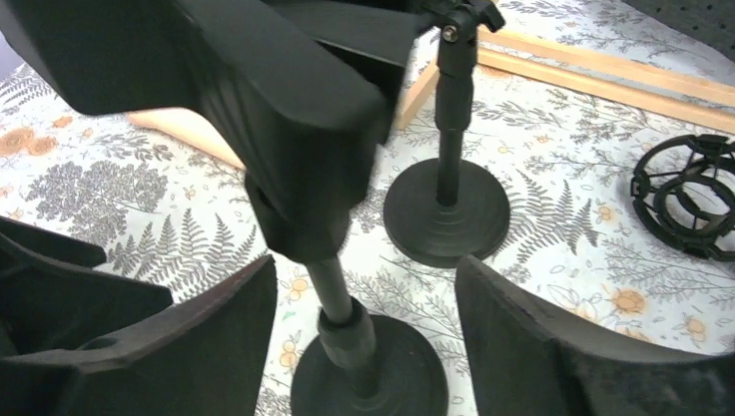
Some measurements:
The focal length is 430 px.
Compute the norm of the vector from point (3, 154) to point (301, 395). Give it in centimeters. They're about 45.1 centimeters apart.
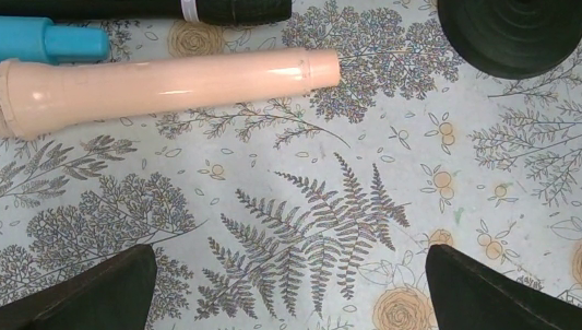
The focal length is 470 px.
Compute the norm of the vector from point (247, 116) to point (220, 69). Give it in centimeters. They're about 4.0 centimeters apart.
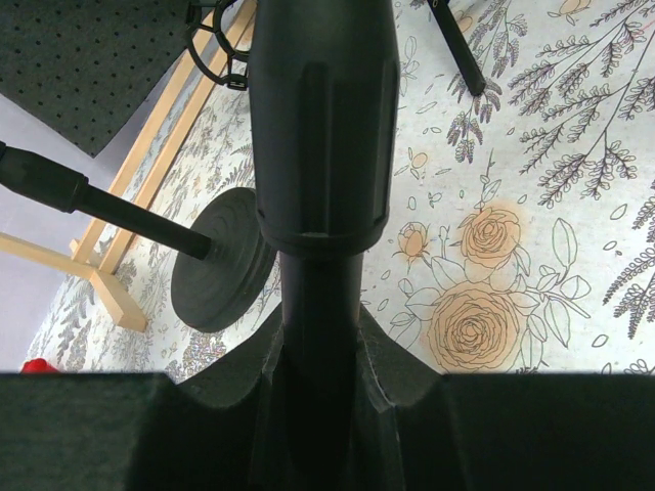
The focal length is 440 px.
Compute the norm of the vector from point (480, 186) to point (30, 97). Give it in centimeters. They're about 52.9 centimeters apart.
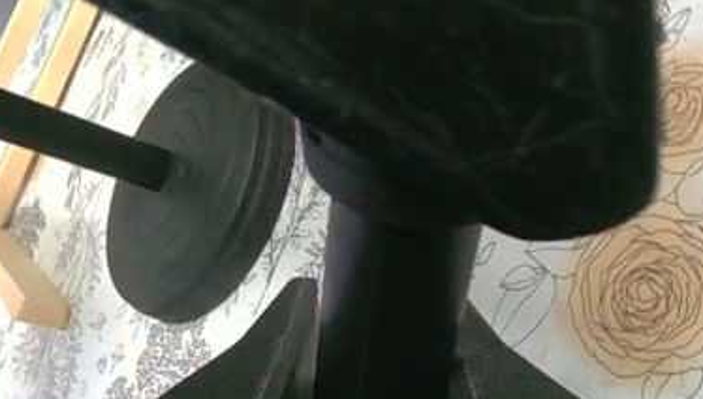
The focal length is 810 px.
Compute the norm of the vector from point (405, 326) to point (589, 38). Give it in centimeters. They're about 4.3 centimeters apart.
